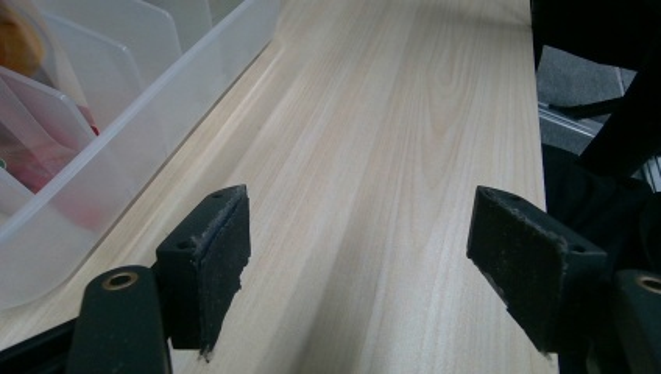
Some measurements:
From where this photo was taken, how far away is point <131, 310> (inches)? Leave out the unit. 2
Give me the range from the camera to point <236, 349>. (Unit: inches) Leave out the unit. 5
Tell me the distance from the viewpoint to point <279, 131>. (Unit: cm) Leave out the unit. 19
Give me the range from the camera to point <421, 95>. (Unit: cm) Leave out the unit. 23
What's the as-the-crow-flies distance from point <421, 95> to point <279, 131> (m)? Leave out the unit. 0.10
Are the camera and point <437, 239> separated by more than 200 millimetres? no
